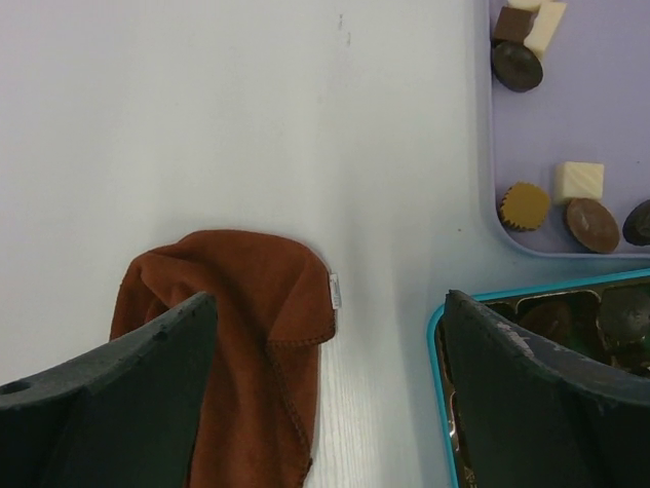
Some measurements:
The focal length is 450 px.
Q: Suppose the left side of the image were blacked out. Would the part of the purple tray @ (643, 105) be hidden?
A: No.
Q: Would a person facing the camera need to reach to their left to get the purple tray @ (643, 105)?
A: Yes.
